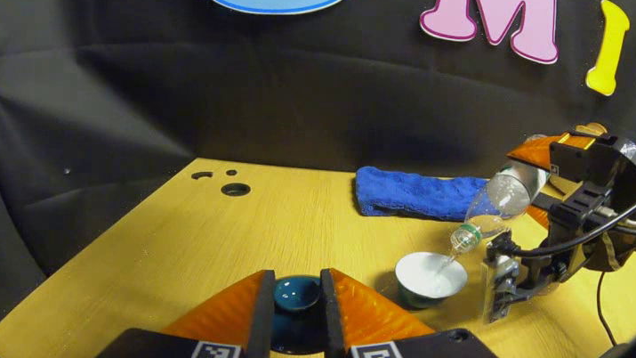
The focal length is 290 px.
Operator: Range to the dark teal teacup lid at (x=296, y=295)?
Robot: Around 12.4cm.
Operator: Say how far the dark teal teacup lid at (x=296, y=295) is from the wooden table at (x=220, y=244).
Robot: Around 27.3cm.
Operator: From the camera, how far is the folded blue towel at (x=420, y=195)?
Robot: Around 52.9cm.
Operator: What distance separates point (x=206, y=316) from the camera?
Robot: Around 9.1cm.
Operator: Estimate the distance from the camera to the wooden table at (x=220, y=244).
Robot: Around 36.6cm.
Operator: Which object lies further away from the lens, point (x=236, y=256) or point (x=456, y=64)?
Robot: Point (x=456, y=64).
